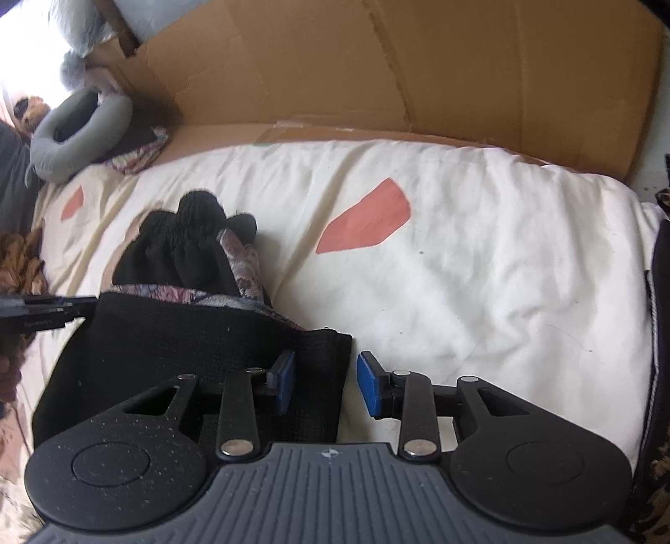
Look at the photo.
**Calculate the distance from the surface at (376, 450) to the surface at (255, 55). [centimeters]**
43.7 centimeters.

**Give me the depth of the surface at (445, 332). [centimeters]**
17.7 centimeters.

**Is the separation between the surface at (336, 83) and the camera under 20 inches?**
Yes.

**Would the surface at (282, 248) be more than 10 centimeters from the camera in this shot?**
Yes.

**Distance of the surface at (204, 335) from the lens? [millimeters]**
150 millimeters.

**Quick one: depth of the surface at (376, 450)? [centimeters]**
5.7 centimeters.

